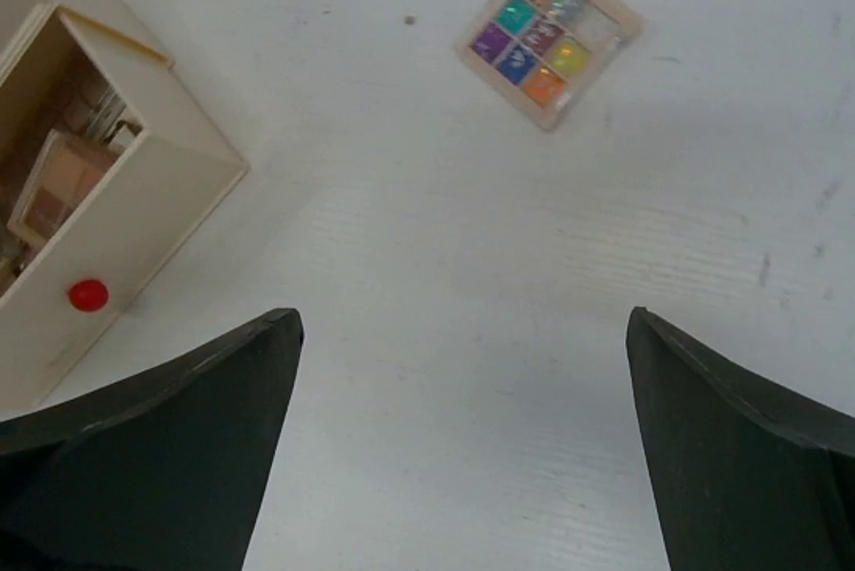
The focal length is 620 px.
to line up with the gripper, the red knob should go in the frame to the right.
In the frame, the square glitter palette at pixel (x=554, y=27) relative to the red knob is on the right.
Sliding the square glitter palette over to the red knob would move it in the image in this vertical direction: down.
